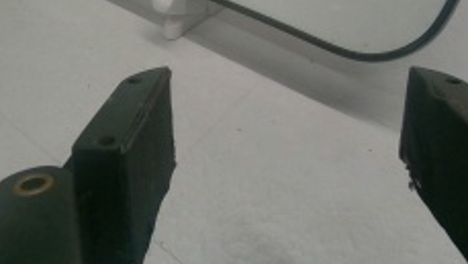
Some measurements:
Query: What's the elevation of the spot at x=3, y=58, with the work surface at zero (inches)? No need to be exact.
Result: 0 in
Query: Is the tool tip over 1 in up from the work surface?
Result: yes
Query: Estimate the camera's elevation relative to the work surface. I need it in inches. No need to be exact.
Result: 6 in
